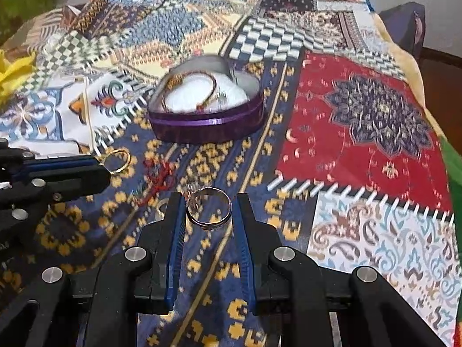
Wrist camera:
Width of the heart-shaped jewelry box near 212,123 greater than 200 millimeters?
No.
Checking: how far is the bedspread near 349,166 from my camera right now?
184 millimeters.
